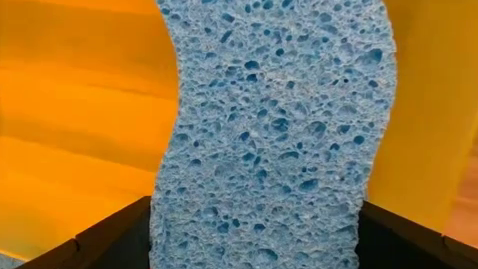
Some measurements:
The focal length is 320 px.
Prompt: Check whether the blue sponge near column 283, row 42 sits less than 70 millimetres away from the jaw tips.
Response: Yes.

